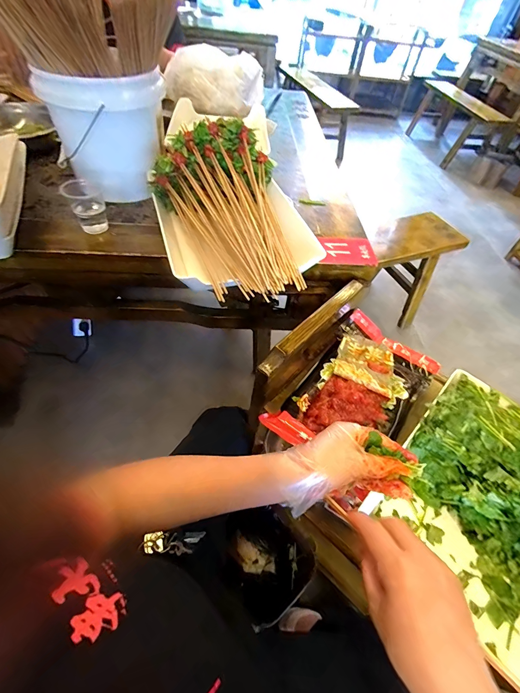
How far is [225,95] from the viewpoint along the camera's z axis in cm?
91.2

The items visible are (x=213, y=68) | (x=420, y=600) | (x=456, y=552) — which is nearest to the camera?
(x=420, y=600)

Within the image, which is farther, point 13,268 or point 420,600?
point 13,268

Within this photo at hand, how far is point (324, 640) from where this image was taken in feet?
1.712

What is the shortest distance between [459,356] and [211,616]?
1.355 meters

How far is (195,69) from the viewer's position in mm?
908

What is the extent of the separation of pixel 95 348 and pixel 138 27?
1301mm

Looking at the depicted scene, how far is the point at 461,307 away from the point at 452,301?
4.5 cm

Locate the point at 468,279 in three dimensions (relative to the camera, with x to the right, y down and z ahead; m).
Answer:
(1.137, -0.367, 1.728)

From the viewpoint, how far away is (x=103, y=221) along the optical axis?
61.8cm

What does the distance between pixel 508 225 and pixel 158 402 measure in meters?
2.460

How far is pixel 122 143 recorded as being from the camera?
0.627 meters

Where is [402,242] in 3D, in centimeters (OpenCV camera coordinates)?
(53.3, -38.9, 118.7)

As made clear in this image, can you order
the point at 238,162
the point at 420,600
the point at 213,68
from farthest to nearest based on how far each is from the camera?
the point at 213,68
the point at 238,162
the point at 420,600

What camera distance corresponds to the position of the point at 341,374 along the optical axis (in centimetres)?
52.1

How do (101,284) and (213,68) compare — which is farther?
(213,68)

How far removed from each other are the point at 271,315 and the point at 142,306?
0.287 metres

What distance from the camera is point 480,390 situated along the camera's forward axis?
1.677ft

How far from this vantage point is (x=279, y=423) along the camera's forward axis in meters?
0.471

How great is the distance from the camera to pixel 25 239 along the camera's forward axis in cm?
63.1

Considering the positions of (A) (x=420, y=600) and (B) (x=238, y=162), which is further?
(B) (x=238, y=162)

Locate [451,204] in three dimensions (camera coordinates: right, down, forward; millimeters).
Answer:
(1383, -1027, 2279)

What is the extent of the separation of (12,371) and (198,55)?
4.792 ft
